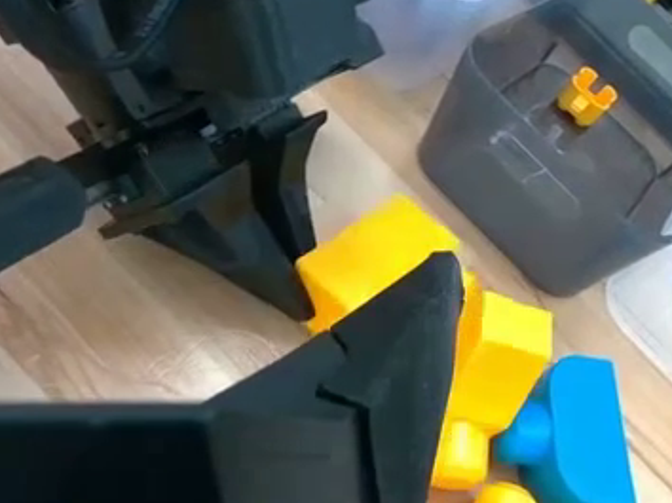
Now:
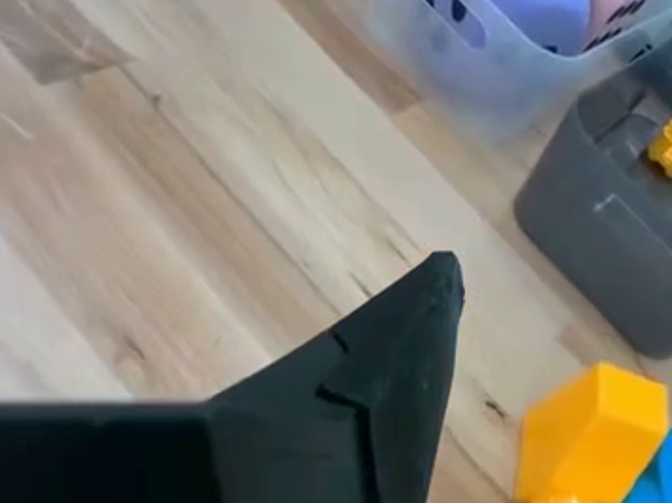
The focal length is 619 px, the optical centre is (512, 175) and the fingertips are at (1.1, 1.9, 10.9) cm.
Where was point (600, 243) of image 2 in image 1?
[505, 189]
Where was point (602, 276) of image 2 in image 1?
[504, 217]
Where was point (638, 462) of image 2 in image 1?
[525, 386]
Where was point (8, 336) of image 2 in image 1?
out of view
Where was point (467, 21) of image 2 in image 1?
out of view
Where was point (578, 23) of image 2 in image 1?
out of view
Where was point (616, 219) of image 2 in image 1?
[520, 165]
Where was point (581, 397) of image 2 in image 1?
[469, 326]
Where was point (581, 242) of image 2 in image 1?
[486, 187]
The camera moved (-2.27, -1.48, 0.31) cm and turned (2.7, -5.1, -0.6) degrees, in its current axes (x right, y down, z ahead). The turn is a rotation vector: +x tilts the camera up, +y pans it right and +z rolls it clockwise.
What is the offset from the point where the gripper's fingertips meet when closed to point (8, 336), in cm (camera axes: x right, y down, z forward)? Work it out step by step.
Same point in image 1: out of view, so can't triangulate
Depth by eye ≈ 20.5 cm
Right of the camera ≈ -16.9 cm
Down from the camera ≈ 5.4 cm
Offset = (right, down, depth) - fingertips = (-16.9, 5.4, 20.5) - (1.1, 1.9, 10.9) = (-18.0, 3.5, 9.6) cm
Between the fingers? no
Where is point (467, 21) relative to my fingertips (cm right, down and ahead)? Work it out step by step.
Same point in image 1: out of view, so can't triangulate
Depth by eye ≈ 32.3 cm
Right of the camera = (x - centre x) · depth / focal length = (467 - 512) · 32.3 / 619 = -2.3 cm
Down from the camera = (y - centre y) · depth / focal length = (21 - 175) · 32.3 / 619 = -8.0 cm
Offset = (right, down, depth) - fingertips = (-2.3, -8.0, 32.3) - (1.1, 1.9, 10.9) = (-3.4, -9.9, 21.4) cm
Between the fingers? no
